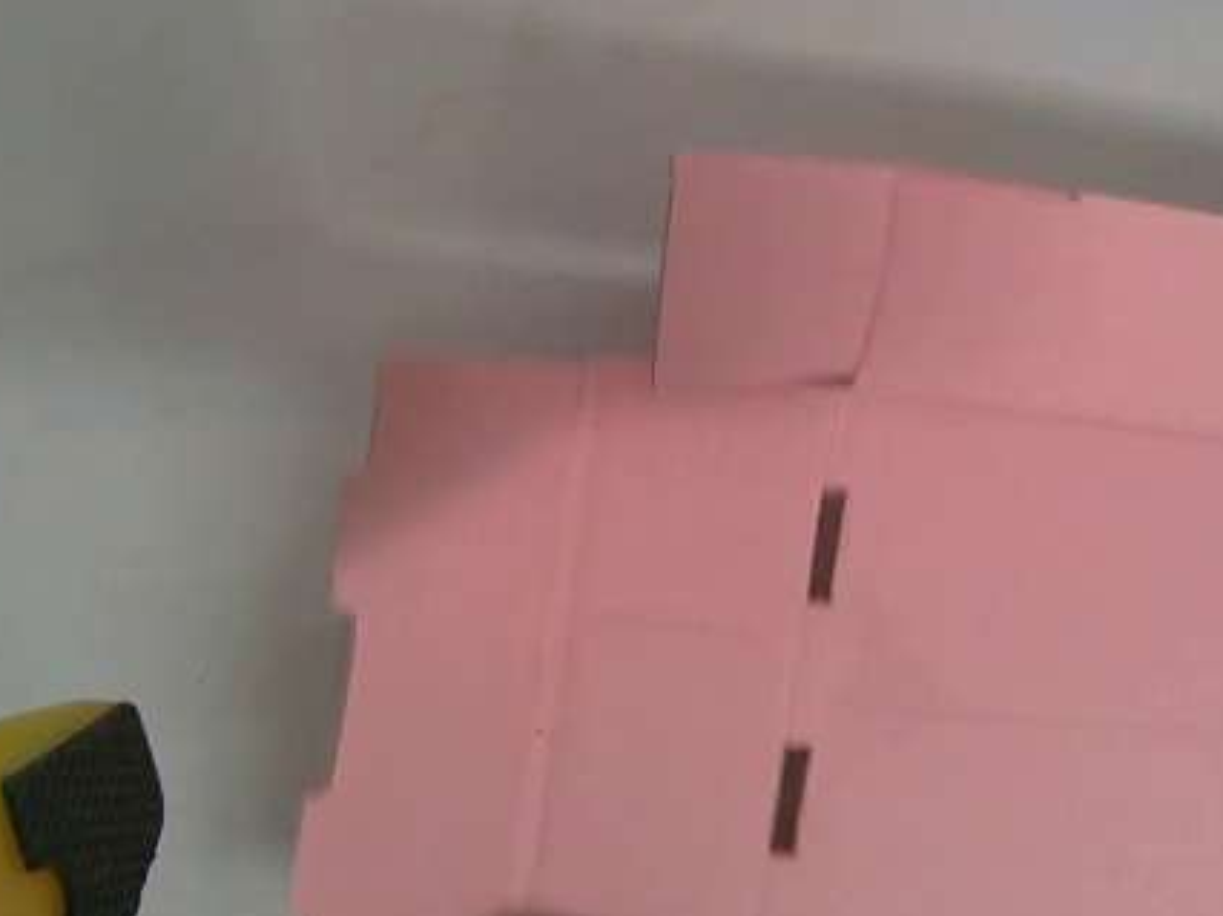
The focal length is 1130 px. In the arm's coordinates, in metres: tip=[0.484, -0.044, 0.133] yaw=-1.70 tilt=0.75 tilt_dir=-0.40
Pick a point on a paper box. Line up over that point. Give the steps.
Paper box: pixel (1037, 601)
Spot straight below the gripper: (572, 706)
Offset right in the image: about 0.086 m
Offset up in the image: about 0.016 m
Image right, in the arm's axes = (cos(yaw), sin(yaw)) = (cos(-1.70), sin(-1.70)) = (-0.129, -0.992)
Image up, in the arm's axes = (-sin(yaw), cos(yaw)) = (0.992, -0.129)
Move = offset right * image right + offset up * image up = 0.086 * (-0.129, -0.992) + 0.016 * (0.992, -0.129) = (0.005, -0.087) m
Goal = tip + move = (0.484, -0.044) + (0.005, -0.087) = (0.489, -0.131) m
Length of the move = sqrt(0.005^2 + (-0.087)^2) = 0.087 m
Already lined up (within 0.02 m)? 0.087 >= 0.02, so no
